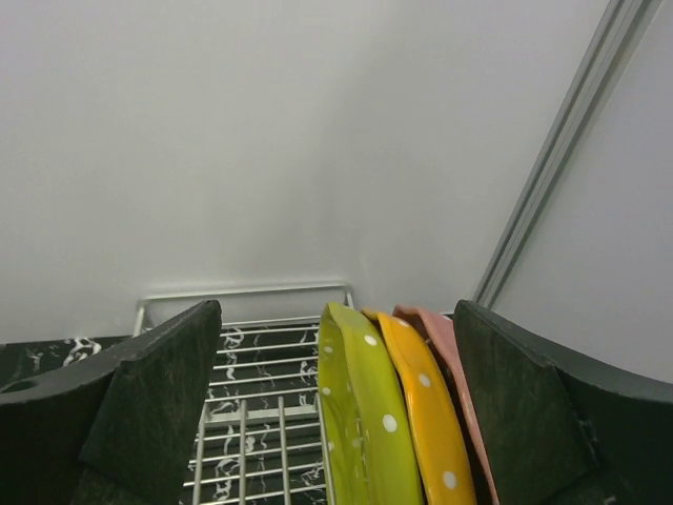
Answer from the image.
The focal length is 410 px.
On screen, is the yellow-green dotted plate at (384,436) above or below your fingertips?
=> below
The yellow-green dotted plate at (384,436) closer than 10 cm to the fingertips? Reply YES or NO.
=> YES
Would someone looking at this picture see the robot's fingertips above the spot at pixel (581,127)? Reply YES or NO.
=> NO
